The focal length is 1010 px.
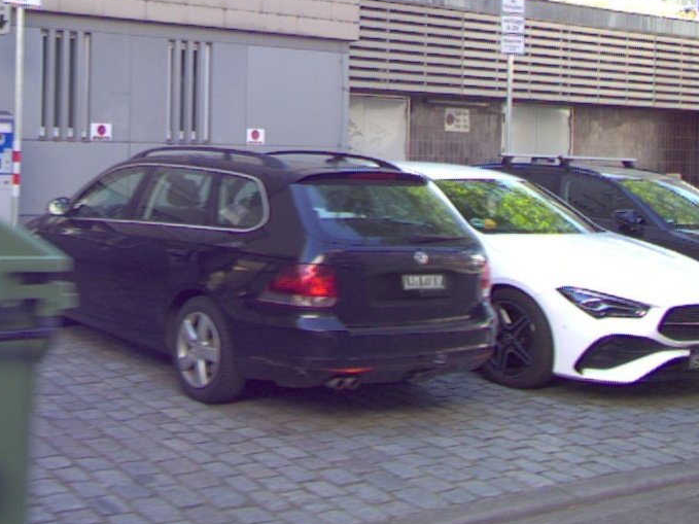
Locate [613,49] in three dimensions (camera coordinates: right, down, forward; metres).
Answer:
(4.76, -3.80, 19.63)

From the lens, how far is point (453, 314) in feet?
19.7

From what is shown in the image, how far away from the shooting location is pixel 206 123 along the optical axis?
1393 centimetres

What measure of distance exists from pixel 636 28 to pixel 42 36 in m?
12.2

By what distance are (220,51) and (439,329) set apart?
8.84 m

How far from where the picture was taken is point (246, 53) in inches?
561

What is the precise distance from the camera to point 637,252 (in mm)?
7522

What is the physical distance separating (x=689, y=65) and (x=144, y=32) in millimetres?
12344

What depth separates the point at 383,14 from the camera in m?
15.9

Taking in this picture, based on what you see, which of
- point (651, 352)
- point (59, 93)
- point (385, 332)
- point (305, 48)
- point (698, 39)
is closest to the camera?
point (385, 332)

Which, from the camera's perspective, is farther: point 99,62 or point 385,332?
point 99,62

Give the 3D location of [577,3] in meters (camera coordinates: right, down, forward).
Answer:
(3.96, -4.44, 18.72)

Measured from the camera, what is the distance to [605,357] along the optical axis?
6896 mm

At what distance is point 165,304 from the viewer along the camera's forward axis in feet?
21.1

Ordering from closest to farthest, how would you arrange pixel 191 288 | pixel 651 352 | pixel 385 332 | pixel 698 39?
1. pixel 385 332
2. pixel 191 288
3. pixel 651 352
4. pixel 698 39

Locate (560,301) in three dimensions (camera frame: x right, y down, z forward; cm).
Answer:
(132, 22, 694)

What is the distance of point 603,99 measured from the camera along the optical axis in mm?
20679

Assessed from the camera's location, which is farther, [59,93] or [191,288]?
[59,93]

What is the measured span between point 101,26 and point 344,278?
822 cm

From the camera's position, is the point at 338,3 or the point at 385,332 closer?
the point at 385,332

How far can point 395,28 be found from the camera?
53.0 ft

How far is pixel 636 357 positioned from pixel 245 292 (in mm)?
2697

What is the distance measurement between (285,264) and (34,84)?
25.7 ft
